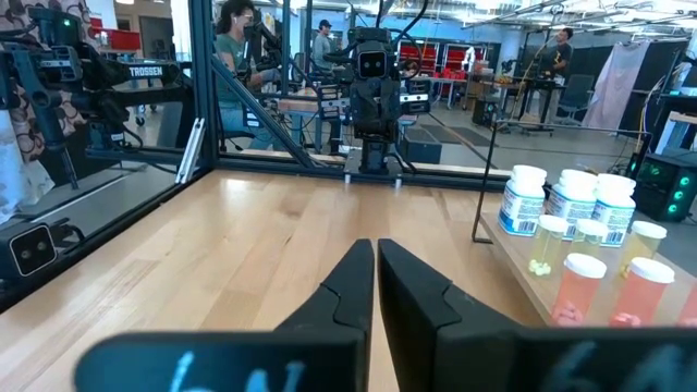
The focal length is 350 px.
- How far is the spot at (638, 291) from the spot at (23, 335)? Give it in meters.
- They're about 0.51 m apart.
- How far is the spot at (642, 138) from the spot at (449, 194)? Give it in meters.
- They're about 4.31 m apart.
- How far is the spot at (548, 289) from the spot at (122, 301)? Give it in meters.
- They're about 0.42 m apart.
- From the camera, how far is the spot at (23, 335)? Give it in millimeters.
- The camera is 300 mm from the spot at (23, 335).
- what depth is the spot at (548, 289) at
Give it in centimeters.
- 34 cm from the camera.
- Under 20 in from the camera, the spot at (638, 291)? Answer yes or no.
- yes
